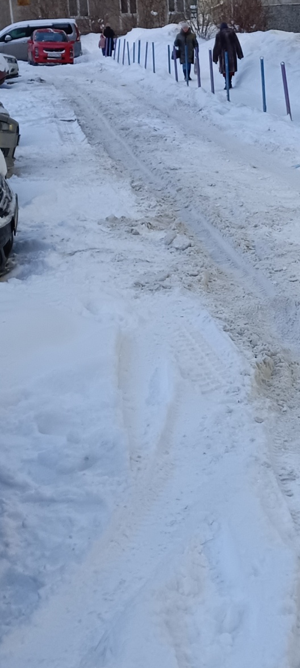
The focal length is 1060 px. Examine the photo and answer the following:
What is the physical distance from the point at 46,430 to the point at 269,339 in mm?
1810

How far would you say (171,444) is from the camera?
5.11m

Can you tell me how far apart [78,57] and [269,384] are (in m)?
33.4

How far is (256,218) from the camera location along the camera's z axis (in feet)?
31.8

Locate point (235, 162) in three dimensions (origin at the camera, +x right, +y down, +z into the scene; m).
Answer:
(1.04, -2.10, 12.78)

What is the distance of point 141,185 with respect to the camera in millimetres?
11695

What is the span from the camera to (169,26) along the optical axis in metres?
39.1

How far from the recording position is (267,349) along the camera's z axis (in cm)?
632

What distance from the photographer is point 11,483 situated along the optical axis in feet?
15.5

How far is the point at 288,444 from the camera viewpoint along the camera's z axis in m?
5.06

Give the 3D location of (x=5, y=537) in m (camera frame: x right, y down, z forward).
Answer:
(-0.56, 0.79, 4.31)

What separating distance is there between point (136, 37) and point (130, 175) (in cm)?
2861

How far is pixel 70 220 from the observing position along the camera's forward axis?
9807 mm

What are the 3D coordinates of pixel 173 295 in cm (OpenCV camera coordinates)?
(16, -27, 737)

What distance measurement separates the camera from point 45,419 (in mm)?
5326

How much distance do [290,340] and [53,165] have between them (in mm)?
7357

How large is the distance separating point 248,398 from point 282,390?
26 cm
